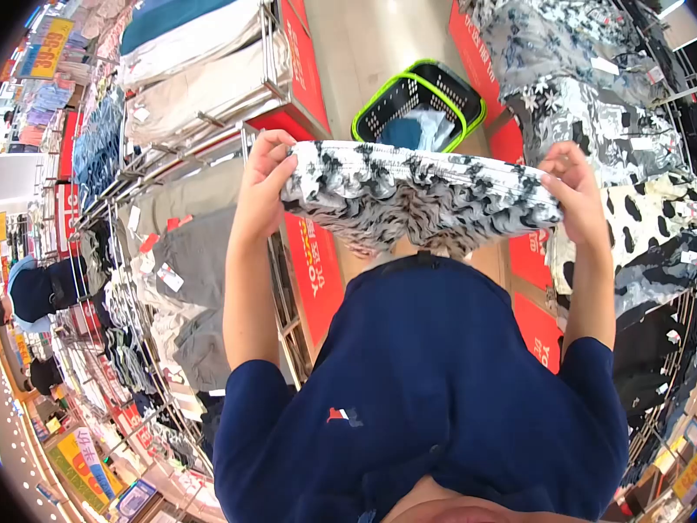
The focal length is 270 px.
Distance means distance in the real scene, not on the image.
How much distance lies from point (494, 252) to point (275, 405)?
4.840ft

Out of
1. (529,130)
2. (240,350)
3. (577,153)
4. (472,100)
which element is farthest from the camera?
(472,100)

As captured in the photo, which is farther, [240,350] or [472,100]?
[472,100]

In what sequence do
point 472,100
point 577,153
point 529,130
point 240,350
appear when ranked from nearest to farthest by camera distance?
1. point 577,153
2. point 240,350
3. point 529,130
4. point 472,100

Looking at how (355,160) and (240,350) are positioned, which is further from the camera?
(240,350)

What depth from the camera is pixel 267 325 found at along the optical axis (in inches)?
14.33

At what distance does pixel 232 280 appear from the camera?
0.324m

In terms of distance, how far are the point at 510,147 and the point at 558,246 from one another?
0.609m

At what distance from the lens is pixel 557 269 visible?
590 mm

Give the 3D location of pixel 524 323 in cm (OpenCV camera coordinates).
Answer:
(91.8, 32.6, 115.7)

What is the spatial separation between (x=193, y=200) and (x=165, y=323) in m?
0.475

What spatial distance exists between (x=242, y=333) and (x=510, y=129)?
1.203 meters

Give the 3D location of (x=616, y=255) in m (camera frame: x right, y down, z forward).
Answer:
(0.762, -0.020, 0.476)

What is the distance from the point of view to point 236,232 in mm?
306

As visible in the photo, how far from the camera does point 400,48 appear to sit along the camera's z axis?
52.41 inches

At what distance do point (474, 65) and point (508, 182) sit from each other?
1.186 metres

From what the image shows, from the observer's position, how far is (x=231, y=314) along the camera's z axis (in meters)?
0.339

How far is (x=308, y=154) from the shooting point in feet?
0.947

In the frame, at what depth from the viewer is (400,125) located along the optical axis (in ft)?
3.959

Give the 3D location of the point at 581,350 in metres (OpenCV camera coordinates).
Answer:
(0.293, 0.113, 0.229)

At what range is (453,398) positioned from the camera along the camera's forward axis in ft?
0.652

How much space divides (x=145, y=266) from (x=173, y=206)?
0.264 meters
